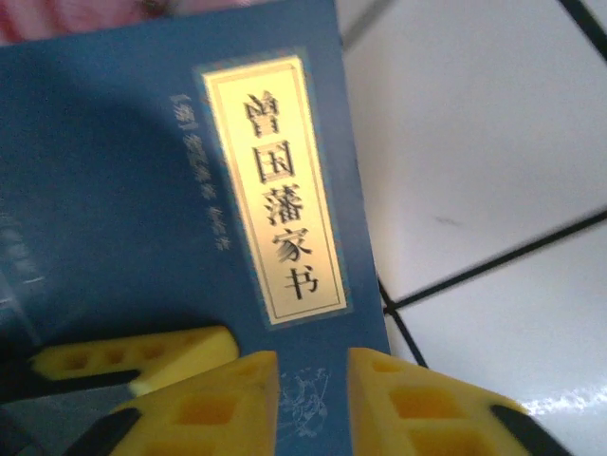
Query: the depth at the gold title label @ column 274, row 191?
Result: The depth is 11.9cm.
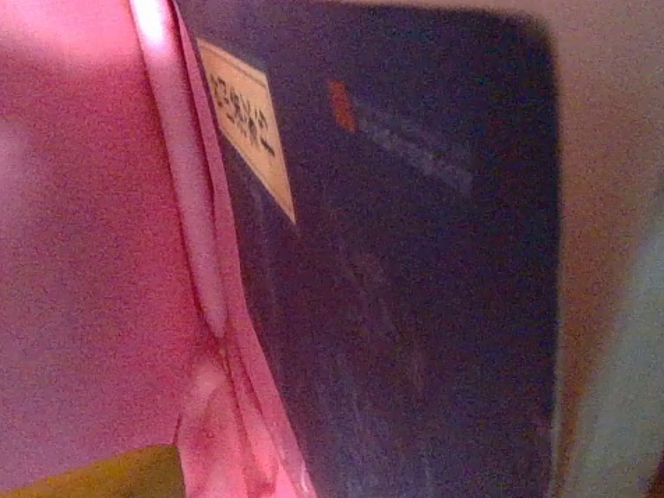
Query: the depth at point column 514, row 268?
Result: The depth is 4.9cm.
